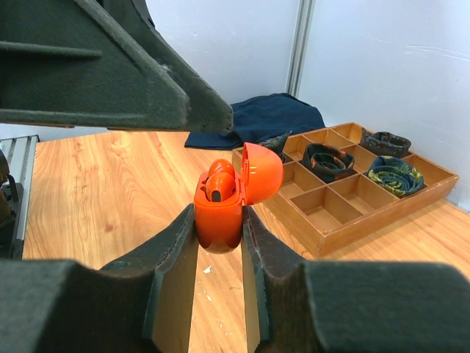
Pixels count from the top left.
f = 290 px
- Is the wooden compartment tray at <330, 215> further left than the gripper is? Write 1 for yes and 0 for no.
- 0
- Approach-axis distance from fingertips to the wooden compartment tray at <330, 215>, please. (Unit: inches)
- 7.2 in
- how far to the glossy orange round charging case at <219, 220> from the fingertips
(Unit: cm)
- 3.7 cm
